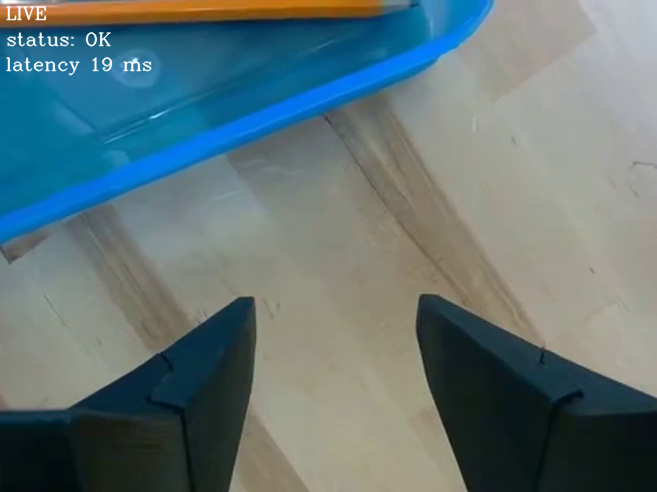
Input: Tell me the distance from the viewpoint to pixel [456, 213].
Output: 16 cm
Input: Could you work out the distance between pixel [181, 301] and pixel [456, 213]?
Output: 10 cm
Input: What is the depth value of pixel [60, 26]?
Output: 15 cm
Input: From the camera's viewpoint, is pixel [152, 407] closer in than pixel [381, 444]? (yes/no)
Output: Yes
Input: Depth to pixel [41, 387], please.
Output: 16 cm
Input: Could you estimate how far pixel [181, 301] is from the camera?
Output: 16 cm
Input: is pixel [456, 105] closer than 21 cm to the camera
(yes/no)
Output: Yes
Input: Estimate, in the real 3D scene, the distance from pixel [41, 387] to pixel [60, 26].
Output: 13 cm
